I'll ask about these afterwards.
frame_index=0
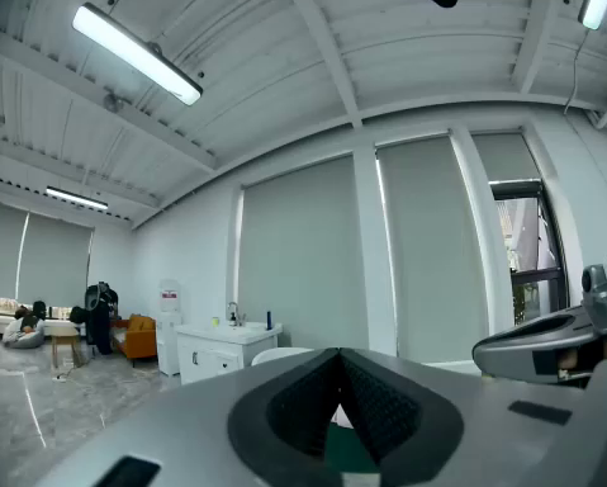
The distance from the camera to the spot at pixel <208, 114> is 6 ft.
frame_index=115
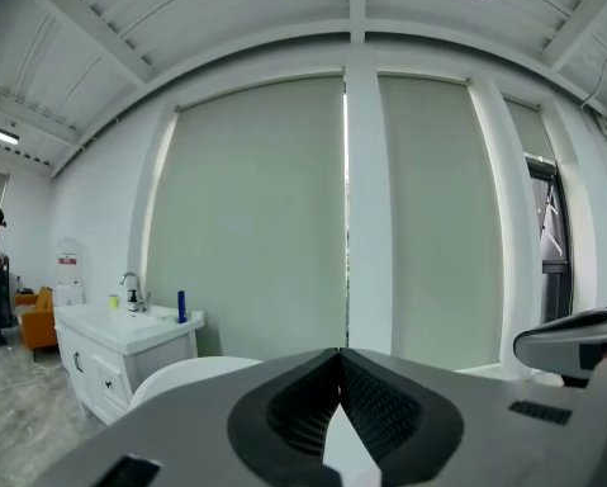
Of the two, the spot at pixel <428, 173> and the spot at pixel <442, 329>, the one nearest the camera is the spot at pixel <442, 329>.
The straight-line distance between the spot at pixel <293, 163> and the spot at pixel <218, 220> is 2 ft.
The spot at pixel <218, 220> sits 4 ft from the camera.
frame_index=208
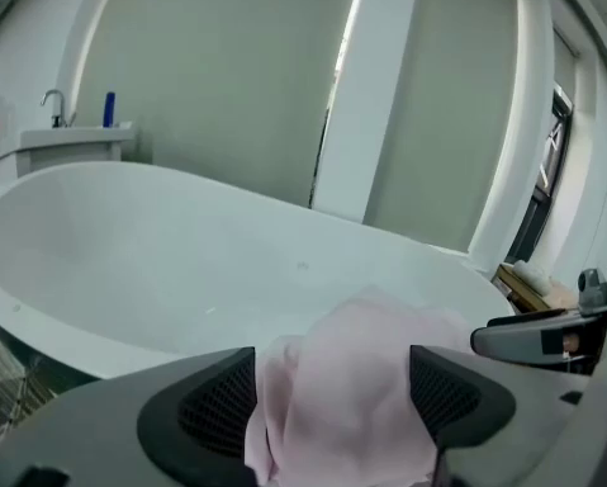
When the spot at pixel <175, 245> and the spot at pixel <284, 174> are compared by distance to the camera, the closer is the spot at pixel <175, 245>.
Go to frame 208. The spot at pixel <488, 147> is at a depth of 2 ft.
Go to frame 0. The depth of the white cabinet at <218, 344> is 5 ft.
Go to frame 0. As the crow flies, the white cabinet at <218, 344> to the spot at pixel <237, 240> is 4 ft.
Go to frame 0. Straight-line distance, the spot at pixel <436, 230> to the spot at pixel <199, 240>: 10 ft.
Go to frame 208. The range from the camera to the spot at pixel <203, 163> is 3 ft.
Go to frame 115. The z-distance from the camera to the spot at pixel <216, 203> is 4 ft.
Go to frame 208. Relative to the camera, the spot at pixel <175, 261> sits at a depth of 2 ft.
